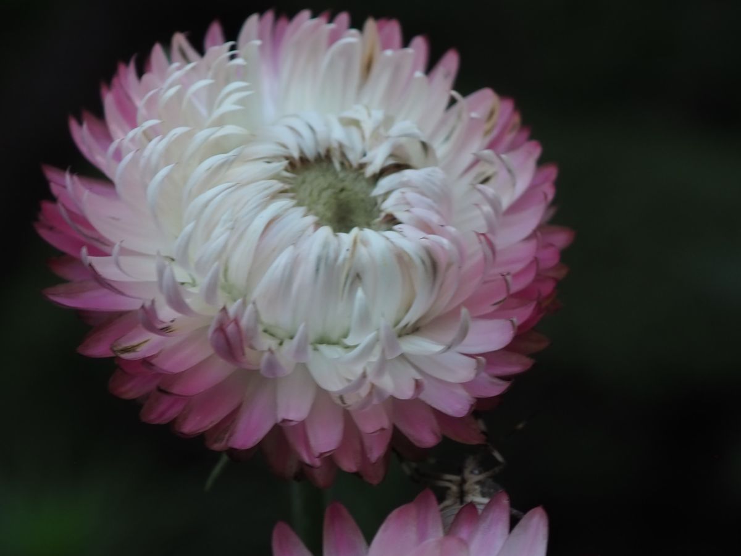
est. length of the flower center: 0.5 inches
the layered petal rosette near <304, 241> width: 1.9 inches
